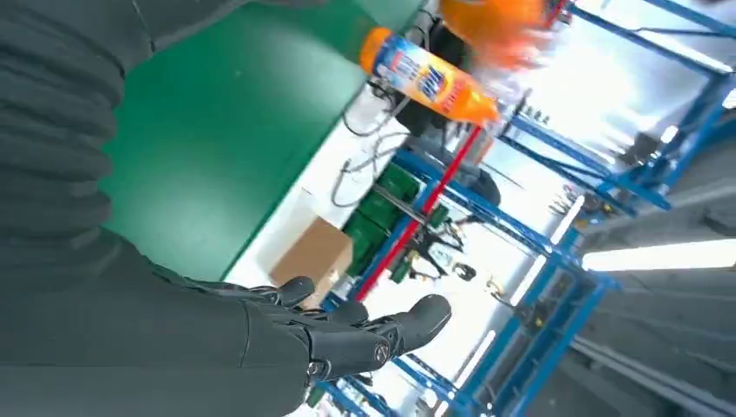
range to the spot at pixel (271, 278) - 38.9 inches
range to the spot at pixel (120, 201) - 16.5 inches
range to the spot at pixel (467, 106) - 24.7 inches
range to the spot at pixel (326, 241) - 40.0 inches
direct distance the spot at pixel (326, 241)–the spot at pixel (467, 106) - 21.4 inches
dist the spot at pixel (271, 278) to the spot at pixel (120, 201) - 23.7 inches
